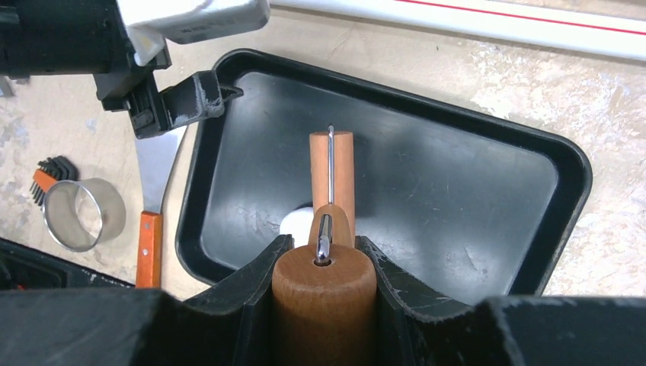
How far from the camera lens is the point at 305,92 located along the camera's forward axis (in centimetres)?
31.8

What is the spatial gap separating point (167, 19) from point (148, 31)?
1.8 centimetres

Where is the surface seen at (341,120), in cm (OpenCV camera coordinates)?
(1.2, -6.4, 31.4)

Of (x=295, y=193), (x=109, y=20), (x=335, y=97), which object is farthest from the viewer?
(x=295, y=193)

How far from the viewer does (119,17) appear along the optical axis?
0.477ft

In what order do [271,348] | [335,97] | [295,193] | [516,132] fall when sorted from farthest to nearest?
[295,193] → [335,97] → [516,132] → [271,348]

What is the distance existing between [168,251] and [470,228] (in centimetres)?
32.7

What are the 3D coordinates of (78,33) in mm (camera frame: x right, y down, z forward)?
(-111, -68, 145)

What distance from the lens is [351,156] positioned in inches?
8.99

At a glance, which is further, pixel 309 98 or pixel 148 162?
pixel 148 162

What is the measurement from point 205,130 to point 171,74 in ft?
0.26

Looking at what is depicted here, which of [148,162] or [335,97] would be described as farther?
[148,162]

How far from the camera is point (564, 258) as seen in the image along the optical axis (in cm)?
28.8

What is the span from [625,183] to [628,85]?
3.08 inches

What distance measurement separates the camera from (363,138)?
1.021 feet

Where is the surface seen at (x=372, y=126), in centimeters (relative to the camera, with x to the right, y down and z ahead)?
(4.1, -5.7, 30.8)

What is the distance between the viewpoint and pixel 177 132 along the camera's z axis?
1.160ft

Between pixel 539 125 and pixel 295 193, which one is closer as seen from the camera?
pixel 539 125

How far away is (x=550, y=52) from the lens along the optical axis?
0.877ft

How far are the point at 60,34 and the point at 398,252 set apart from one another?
11.26 inches

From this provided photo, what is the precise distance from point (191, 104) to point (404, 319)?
5.78 inches

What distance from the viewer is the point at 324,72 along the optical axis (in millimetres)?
290

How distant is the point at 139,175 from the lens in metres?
0.38
